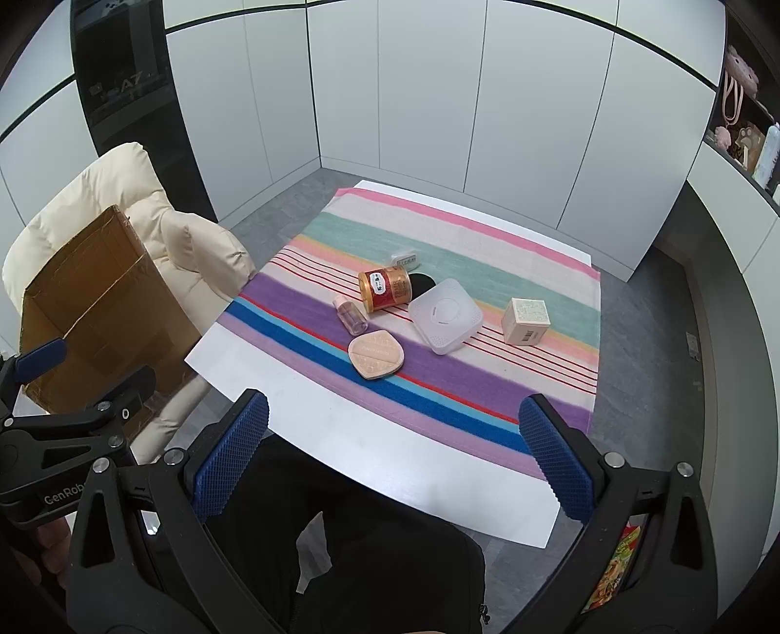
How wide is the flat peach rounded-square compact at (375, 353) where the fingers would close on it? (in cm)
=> 6.5 cm
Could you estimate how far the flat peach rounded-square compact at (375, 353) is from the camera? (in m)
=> 0.366 m
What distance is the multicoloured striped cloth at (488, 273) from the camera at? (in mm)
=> 479 mm
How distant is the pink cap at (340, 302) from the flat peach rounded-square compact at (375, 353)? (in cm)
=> 9.3 cm
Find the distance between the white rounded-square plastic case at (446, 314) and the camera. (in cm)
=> 38.0 cm
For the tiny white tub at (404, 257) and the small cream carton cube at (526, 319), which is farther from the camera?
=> the tiny white tub
